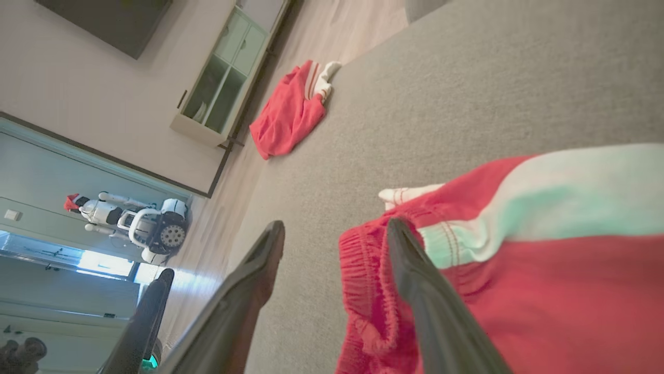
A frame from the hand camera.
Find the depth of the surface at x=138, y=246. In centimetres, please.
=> 254.2 centimetres
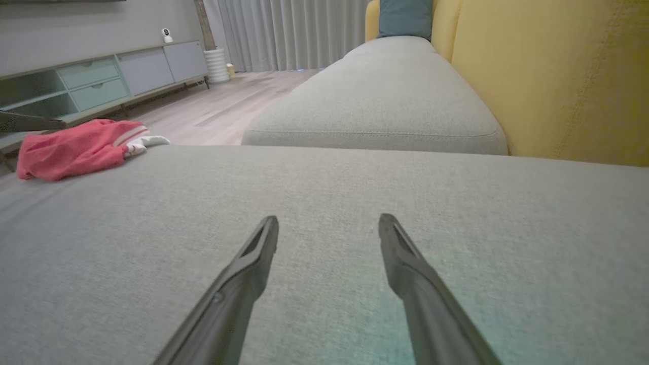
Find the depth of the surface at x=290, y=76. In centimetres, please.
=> 310.5 centimetres
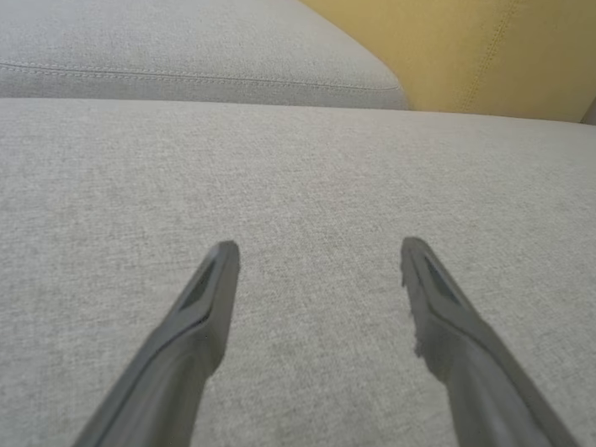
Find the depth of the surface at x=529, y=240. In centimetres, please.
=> 21.5 centimetres
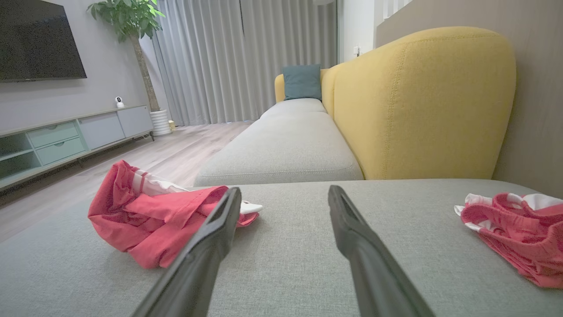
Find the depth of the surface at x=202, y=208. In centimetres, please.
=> 27.9 centimetres
